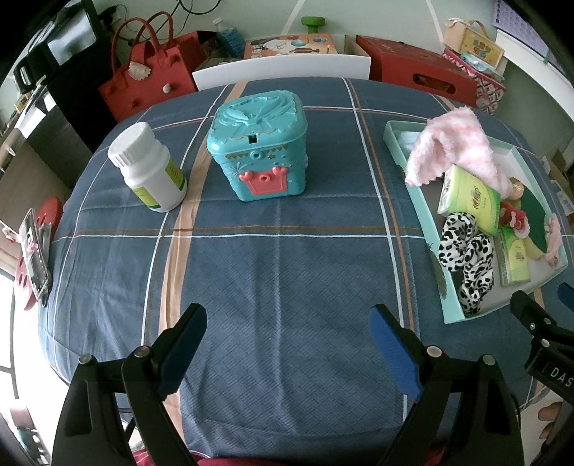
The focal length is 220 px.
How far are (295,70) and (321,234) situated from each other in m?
0.41

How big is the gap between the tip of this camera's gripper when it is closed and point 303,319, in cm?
4.6

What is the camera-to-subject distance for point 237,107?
16.4 centimetres

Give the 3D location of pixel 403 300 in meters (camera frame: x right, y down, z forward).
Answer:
(0.100, 0.046, 0.165)

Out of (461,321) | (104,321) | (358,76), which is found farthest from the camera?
(358,76)

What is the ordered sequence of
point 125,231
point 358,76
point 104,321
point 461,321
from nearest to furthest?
point 461,321, point 104,321, point 125,231, point 358,76

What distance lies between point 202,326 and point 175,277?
0.12 meters

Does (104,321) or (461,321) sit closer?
(461,321)

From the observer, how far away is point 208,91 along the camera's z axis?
1.176 ft

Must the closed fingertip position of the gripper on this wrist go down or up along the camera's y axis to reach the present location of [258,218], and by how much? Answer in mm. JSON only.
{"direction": "up", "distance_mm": 63}

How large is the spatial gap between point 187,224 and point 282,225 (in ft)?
0.34

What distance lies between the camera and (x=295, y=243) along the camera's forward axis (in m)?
0.20

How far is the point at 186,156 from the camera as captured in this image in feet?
0.87

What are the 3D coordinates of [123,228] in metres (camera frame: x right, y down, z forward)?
(-0.211, -0.023, 0.229)

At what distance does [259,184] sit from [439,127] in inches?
7.00

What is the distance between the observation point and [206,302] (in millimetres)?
182

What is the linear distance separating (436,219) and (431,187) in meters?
0.04

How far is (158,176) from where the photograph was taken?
189mm

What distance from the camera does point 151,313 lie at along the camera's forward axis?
0.18 meters

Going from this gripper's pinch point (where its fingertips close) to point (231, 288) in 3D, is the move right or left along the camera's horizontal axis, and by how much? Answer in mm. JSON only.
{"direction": "left", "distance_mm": 46}

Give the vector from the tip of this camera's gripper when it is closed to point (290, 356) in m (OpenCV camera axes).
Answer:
(0.004, 0.050, 0.026)

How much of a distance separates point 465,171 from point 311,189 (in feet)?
0.52

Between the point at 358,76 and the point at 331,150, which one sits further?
the point at 358,76

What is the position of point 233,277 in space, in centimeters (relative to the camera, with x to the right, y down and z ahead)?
(-4.6, 2.7, 18.9)

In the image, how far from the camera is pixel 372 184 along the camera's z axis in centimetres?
21.5

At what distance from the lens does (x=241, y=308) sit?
177 millimetres

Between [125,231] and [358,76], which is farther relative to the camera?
[358,76]
